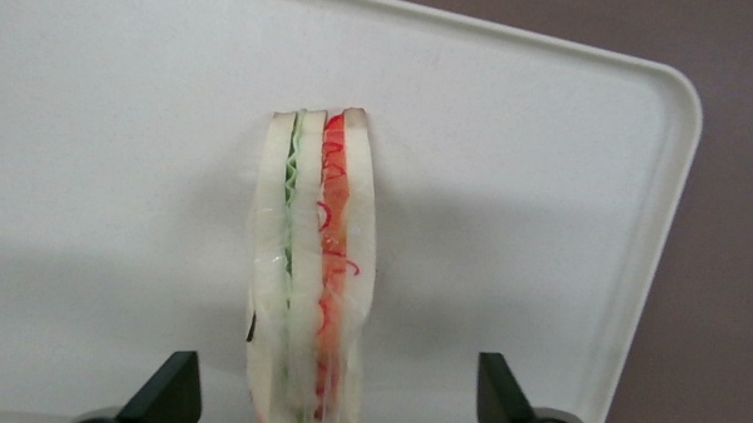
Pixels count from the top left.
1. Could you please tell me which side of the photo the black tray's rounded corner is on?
The tray is white rather than black, and its rounded corner is at the upper right.
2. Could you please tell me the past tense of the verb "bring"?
Brought
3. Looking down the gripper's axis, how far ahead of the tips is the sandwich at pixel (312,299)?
around 0.8 inches
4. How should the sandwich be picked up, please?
Gently, without squeezing it.
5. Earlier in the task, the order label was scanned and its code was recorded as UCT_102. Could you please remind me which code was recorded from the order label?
UCT_102
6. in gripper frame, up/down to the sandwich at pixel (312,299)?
up: 0.6 inches
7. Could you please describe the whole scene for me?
A sandwich in clear wrapping stands on a white tray, with layers of white bread and green and red-orange fillings facing the camera. Two dark gripper fingers reach in from the bottom edge. A plain brown surface is visible beyond the tray on the right.
